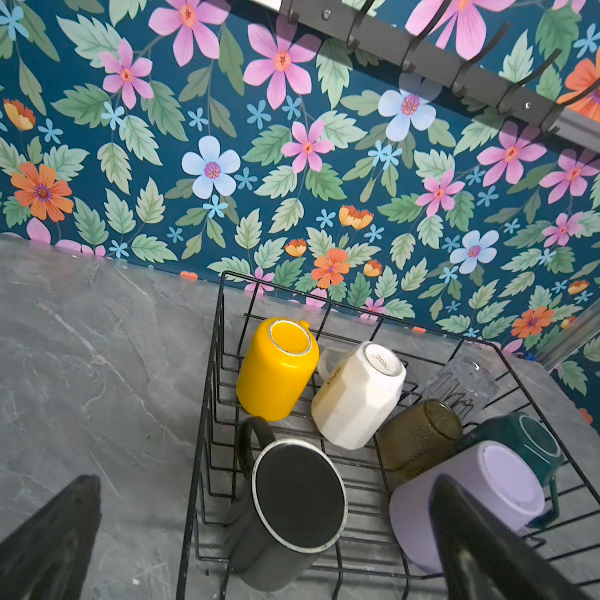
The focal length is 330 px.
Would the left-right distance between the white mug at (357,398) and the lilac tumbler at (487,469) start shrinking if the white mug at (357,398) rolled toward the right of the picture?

Yes.

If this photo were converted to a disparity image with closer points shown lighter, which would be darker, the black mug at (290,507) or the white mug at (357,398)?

The white mug.

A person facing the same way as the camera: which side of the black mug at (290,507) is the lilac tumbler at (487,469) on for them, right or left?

Right.

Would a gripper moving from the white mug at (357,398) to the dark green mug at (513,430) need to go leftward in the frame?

No.

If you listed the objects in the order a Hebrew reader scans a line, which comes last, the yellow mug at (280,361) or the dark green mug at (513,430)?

The yellow mug.

